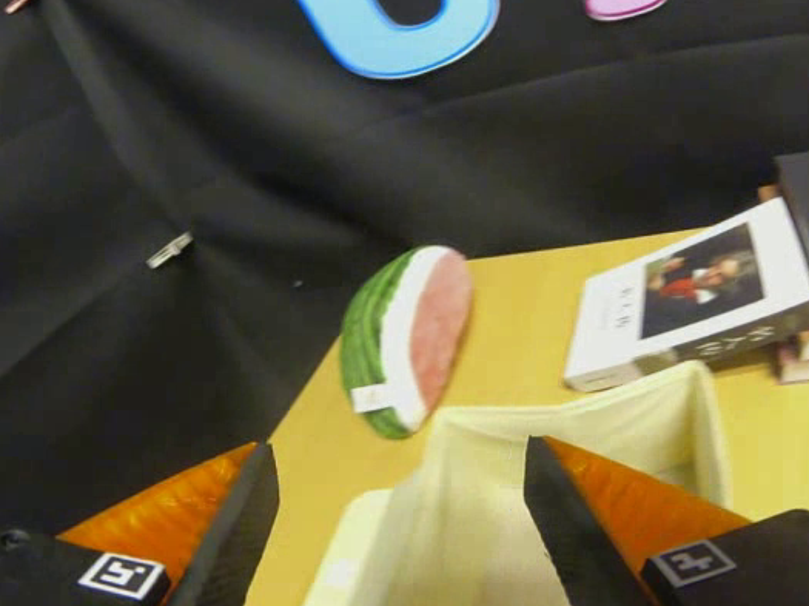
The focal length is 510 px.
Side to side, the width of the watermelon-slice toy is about 15 centimetres.
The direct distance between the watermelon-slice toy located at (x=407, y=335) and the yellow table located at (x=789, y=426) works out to 44 centimetres.
